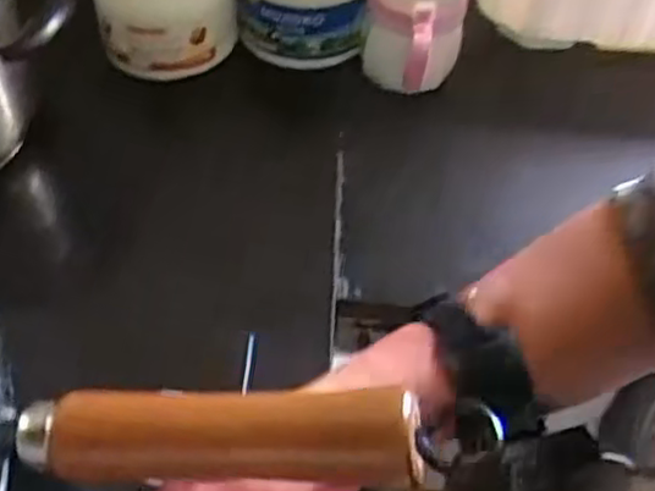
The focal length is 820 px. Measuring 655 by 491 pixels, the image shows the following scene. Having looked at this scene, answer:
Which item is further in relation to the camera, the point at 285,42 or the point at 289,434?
the point at 285,42

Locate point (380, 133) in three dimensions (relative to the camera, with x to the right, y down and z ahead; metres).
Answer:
(0.043, -0.095, 0.702)

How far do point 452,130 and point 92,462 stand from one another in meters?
0.51

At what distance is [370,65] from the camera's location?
2.364ft

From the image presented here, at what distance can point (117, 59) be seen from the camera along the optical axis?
0.70m

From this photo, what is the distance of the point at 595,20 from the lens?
708 mm

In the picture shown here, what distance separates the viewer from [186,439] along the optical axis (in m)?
0.29

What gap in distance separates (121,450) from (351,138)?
0.43m

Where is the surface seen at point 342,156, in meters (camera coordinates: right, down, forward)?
(0.011, -0.073, 0.677)

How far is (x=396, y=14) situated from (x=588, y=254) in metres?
0.33

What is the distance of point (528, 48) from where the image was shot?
76.6 cm

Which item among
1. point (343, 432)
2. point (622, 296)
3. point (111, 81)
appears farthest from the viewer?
point (111, 81)

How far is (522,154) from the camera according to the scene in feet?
2.40

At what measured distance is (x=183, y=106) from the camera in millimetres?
731

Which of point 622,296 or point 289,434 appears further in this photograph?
point 622,296

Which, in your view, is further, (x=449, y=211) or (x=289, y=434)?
(x=449, y=211)

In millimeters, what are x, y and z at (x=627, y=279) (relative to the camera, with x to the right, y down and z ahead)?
(135, 15, 395)

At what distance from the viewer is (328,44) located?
2.331 feet

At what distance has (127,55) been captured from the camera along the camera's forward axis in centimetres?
69.6

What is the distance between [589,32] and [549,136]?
92 millimetres

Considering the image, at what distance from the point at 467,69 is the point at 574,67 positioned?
0.10m

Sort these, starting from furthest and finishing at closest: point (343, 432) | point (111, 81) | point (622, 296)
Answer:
point (111, 81), point (622, 296), point (343, 432)

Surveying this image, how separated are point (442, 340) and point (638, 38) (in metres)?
0.45
